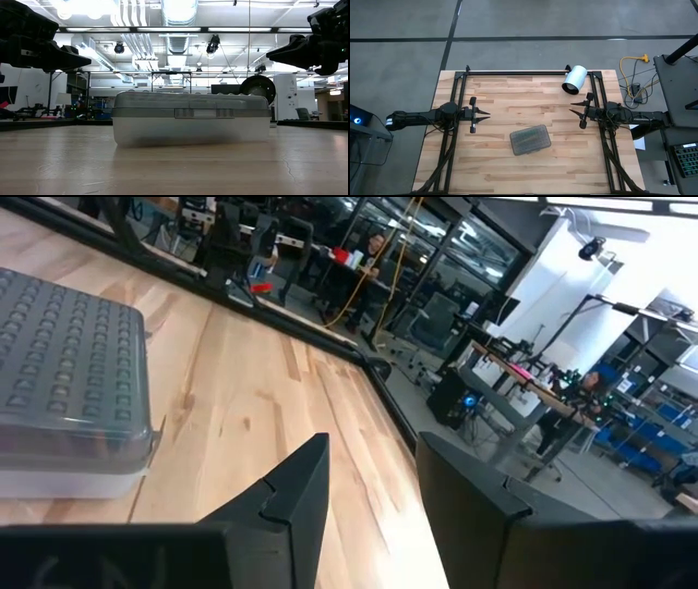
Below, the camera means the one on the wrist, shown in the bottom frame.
What's the distance from my viewpoint to the box at (x=65, y=393), in inches? A rough figure will do. Just the number. Answer: 9
By how much, and which way, is the box at (x=65, y=393) off to the side of the gripper, in inches? A rough figure will do. Answer: left: 8
